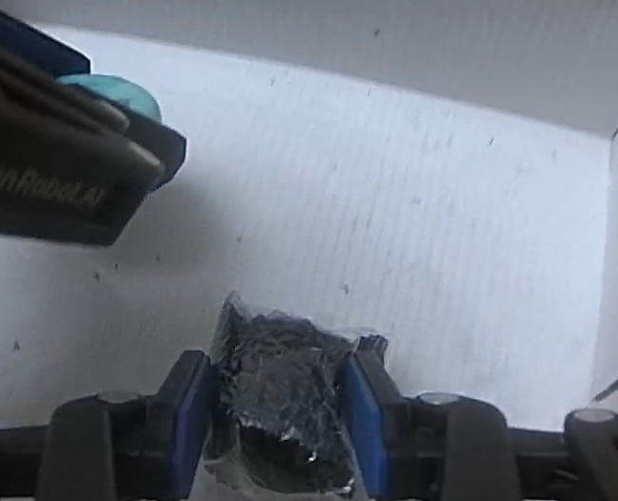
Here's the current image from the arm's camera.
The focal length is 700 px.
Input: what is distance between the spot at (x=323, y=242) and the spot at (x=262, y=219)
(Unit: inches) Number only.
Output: 0.9
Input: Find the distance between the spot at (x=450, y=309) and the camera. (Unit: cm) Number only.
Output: 22.0
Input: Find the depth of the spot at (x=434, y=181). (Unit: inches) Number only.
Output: 9.4
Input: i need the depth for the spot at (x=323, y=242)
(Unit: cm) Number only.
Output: 22.9
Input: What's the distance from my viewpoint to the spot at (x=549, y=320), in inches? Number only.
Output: 8.6
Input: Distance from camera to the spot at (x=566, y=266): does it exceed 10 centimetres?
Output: yes
